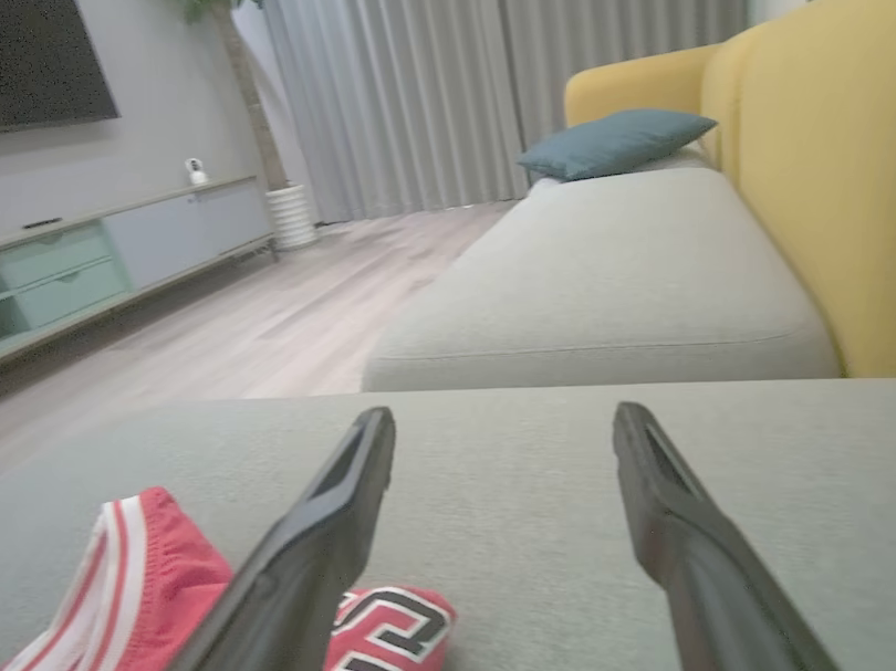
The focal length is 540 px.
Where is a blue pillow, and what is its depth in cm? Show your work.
Pixel: (635, 137)
Endpoints: (532, 170), (700, 117)
Span in pixels = √((700 − 532)² + (170 − 117)²) = 176 px
True span ≈ 52.5 cm
Depth = focal length × true span / span in pixels = 540 × 52.5 / 176 = 161.1 cm
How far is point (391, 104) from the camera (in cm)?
369.7
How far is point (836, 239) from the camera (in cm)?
58.7
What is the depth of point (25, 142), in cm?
219.5
